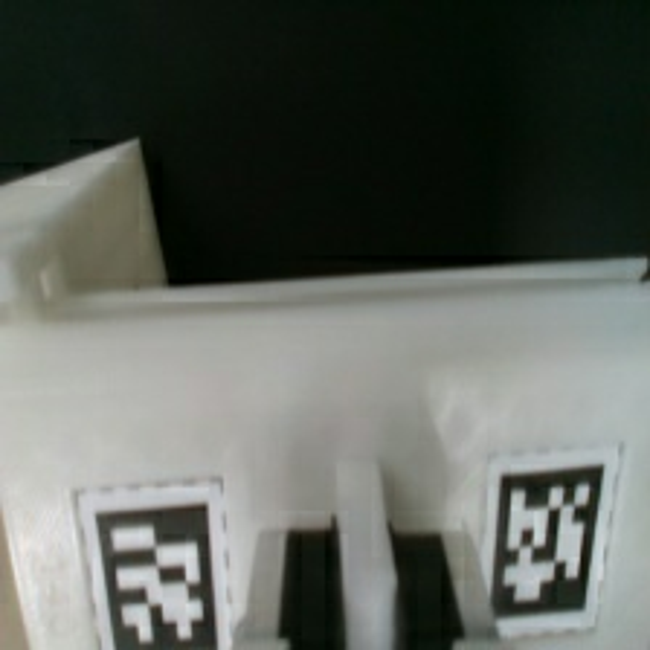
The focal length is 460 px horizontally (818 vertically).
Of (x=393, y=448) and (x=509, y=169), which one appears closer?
(x=393, y=448)

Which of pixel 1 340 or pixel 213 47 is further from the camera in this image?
pixel 213 47

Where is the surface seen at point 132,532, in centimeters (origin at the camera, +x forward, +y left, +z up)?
(7.5, 3.2, -1.9)

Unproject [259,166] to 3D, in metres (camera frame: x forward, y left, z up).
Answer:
(0.127, 0.019, 0.024)

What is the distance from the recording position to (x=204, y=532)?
0.076m

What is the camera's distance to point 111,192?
8.8cm

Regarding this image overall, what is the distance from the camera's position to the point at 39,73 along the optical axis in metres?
0.120

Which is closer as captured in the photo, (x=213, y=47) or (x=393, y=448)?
(x=393, y=448)

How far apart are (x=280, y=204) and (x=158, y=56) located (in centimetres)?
3.8

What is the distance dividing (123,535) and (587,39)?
129 millimetres

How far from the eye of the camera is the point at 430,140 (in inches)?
5.00

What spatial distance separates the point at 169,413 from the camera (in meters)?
0.071

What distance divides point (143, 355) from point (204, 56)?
0.067m

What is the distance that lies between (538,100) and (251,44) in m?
0.078

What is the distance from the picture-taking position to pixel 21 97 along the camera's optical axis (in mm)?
121

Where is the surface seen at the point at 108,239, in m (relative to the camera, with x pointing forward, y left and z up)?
(0.085, 0.041, 0.008)

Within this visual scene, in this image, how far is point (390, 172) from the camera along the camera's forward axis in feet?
0.422

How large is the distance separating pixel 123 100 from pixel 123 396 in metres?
0.070

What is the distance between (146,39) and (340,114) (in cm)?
5.2

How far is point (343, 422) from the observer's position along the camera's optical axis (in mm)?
73

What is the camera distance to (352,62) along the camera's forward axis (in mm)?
122
